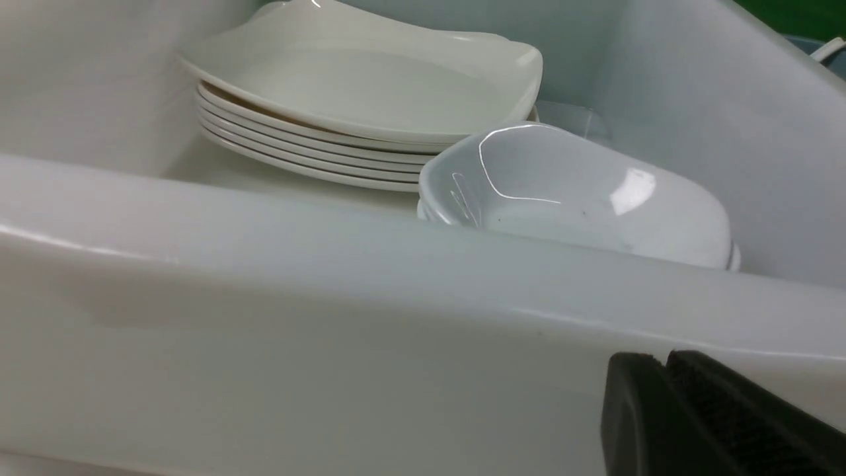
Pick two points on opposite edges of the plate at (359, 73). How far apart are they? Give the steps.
Real size ≈ 23.8 cm
Edge pixels: (211, 37), (529, 110)
Apparent size = √((529 - 211)² + (110 - 37)²) = 326 px
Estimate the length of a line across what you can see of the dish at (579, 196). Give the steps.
Real size ≈ 13.3 cm
Edge pixels: (429, 163), (725, 212)
Apparent size = √((725 - 429)² + (212 - 163)²) = 300 px
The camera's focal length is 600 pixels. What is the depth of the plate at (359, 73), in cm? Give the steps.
Depth = focal length × real size / apparent size = 600 × 23.8 / 326 = 43.8 cm
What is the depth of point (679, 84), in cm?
42.8
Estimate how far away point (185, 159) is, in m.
0.410
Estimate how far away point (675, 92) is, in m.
0.433
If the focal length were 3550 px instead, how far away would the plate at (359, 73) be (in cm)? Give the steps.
Depth = focal length × real size / apparent size = 3550 × 23.8 / 326 = 259.2 cm
